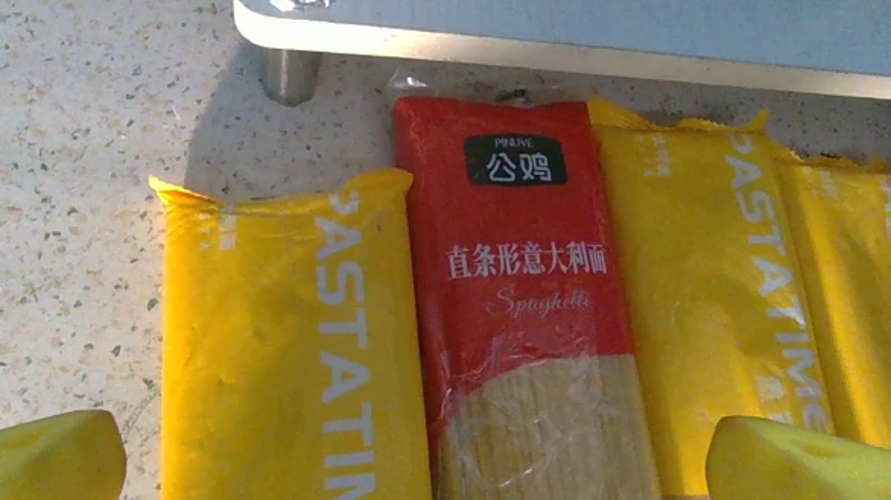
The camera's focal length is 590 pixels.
Q1. Which direction, left or right, would the yellow PASTATIME pack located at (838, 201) travel in this view if relocated to the gripper's other side?
A1. left

Q2. If the gripper and the yellow PASTATIME pack were listed in the camera's left-to-right order, would the yellow PASTATIME pack come first?
A2. no

